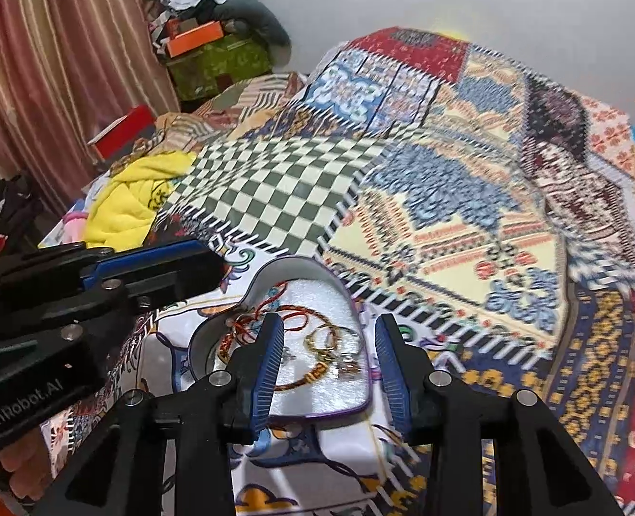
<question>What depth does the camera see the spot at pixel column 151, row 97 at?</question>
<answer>approximately 134.1 cm</answer>
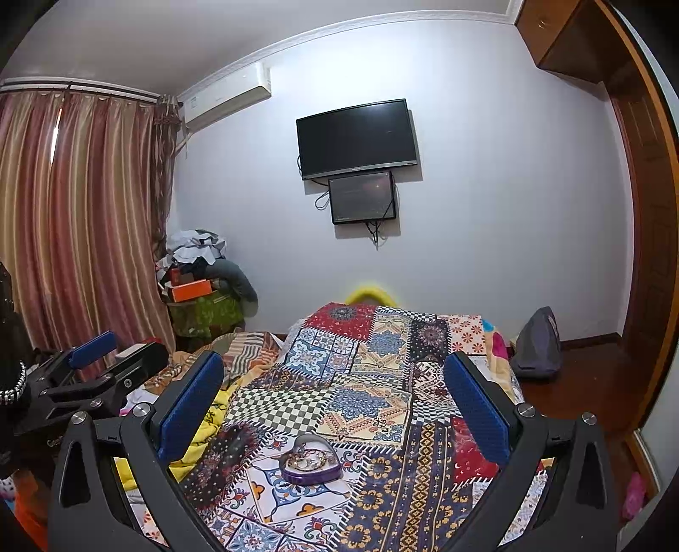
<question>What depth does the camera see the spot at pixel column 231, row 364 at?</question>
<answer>approximately 110.7 cm</answer>
